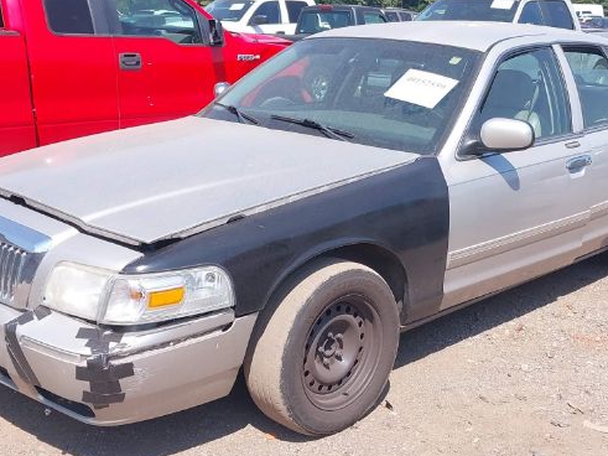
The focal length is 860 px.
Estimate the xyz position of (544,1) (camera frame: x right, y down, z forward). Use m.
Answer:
(3.45, -3.24, 12.18)

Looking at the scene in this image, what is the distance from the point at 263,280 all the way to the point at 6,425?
136 cm

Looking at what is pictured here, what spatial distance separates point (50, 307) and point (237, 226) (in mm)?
734

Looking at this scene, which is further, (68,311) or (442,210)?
(442,210)

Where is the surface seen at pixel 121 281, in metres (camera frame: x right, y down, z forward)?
(-0.63, 0.19, 3.02)

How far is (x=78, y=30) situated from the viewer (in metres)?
6.93

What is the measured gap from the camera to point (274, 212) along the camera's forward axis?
338cm

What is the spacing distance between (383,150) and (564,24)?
9362 millimetres

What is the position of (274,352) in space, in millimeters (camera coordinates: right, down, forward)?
(-113, 479, 3327)

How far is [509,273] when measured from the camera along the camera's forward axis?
176 inches

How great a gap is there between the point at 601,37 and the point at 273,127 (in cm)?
238

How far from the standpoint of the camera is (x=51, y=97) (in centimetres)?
673

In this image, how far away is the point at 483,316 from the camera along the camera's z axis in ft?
16.6

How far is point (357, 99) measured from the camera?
4.49 metres

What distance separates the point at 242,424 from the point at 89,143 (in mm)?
1659

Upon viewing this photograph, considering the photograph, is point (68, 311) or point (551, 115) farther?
point (551, 115)

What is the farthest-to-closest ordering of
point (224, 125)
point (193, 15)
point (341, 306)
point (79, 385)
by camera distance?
point (193, 15)
point (224, 125)
point (341, 306)
point (79, 385)

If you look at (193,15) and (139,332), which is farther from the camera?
(193,15)

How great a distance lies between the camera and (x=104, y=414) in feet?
10.2

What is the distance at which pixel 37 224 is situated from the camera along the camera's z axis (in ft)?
11.0

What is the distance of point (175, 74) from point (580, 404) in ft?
15.9

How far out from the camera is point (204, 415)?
12.6 feet

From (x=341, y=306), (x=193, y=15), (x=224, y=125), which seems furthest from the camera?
(x=193, y=15)
